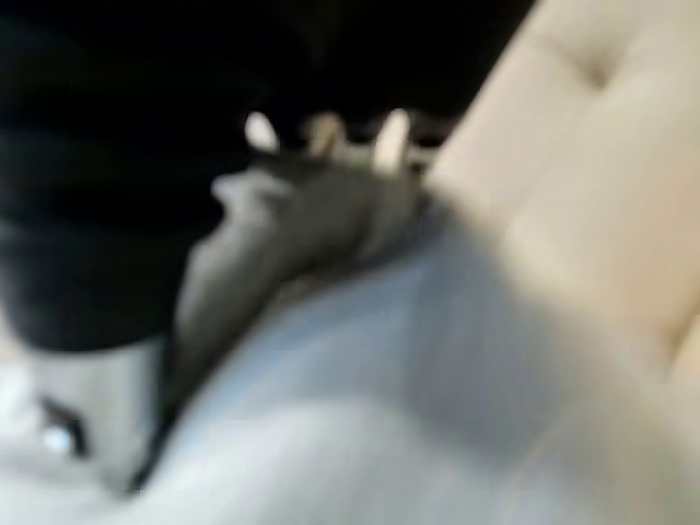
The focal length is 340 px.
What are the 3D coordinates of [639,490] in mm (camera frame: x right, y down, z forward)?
(77, 53, 85)

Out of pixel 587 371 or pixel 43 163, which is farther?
pixel 587 371

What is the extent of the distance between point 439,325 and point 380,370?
19 millimetres

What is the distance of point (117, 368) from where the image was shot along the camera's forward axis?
7.6 centimetres

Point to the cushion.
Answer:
(383, 416)

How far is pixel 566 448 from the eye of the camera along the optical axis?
0.089 metres

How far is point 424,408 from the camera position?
0.088 metres

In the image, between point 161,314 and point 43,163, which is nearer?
point 43,163

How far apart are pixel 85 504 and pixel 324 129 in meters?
0.113

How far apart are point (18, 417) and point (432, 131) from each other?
0.139 m

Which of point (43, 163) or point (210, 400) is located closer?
point (43, 163)

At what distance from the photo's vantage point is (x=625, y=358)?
11.3cm

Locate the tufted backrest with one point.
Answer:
(591, 165)

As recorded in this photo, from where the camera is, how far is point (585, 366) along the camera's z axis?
10.6 cm

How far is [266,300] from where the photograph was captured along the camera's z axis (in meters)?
0.093

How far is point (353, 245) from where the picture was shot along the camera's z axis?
10.0 centimetres

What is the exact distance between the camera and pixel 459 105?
0.264 feet

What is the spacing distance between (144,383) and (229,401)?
0.022 metres

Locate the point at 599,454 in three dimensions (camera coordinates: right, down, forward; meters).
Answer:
(0.069, 0.046, 0.090)
